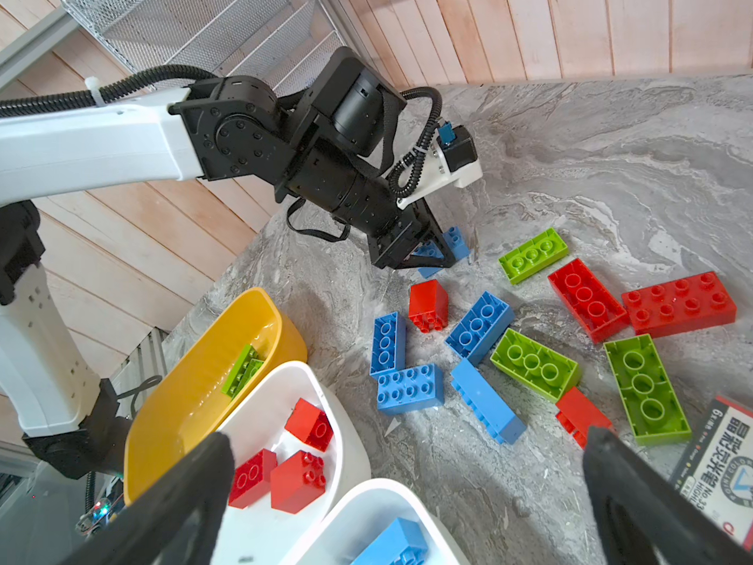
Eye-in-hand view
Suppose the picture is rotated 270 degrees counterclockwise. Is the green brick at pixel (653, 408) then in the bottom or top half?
Bottom
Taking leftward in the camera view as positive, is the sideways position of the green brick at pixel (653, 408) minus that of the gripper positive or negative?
Negative
